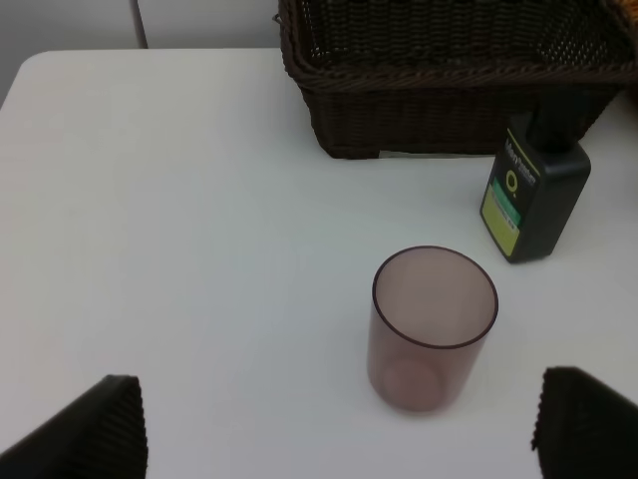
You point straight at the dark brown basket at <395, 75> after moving 51mm right and 14mm up.
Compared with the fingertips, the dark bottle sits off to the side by 138mm right.
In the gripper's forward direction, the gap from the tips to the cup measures 232mm.
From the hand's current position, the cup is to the right.
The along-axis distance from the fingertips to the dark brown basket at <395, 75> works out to 362mm.
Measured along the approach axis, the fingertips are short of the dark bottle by 276mm.
